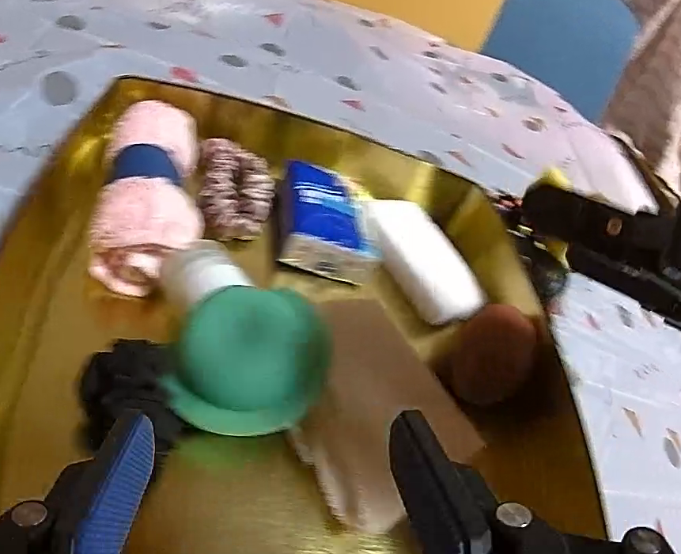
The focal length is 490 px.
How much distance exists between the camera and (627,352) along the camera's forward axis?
42.9 cm

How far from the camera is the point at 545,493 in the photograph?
0.737 ft

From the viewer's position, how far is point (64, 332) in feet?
0.625

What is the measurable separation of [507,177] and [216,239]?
0.409m

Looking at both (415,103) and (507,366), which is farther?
(415,103)

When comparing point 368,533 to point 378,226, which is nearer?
point 368,533

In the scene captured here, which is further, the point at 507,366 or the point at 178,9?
the point at 178,9

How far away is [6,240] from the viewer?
152 mm

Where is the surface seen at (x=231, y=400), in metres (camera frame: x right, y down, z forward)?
(-0.040, 0.046, 0.172)

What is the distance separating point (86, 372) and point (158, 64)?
325mm

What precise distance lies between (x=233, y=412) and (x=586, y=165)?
2.326 ft

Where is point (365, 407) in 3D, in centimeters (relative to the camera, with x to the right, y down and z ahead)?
(1.1, 5.6, 20.4)

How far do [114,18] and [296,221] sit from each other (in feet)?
1.171

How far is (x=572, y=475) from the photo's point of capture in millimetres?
212

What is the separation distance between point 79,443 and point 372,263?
178 millimetres

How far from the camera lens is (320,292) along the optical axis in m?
0.273

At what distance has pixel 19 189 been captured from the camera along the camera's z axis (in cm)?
23.3

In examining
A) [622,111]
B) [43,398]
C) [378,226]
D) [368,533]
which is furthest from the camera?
[622,111]

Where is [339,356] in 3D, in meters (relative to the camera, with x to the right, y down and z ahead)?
(0.000, 0.036, 0.216)

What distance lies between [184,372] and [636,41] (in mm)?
1315

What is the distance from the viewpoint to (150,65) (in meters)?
0.370

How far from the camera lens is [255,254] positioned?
27.2cm

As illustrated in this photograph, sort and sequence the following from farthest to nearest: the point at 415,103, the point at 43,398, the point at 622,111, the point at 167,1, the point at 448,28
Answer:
the point at 622,111 > the point at 448,28 > the point at 415,103 > the point at 167,1 > the point at 43,398
